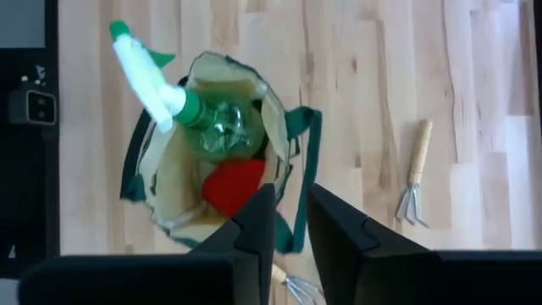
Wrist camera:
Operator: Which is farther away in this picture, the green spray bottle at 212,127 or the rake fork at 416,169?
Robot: The rake fork.
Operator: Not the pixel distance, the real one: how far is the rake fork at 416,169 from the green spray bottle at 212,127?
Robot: 30 cm.
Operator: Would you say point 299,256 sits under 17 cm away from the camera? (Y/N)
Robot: N.
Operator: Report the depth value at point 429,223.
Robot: 41 cm.
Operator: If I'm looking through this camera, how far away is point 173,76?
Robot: 41 cm.
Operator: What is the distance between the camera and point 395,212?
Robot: 41 cm.
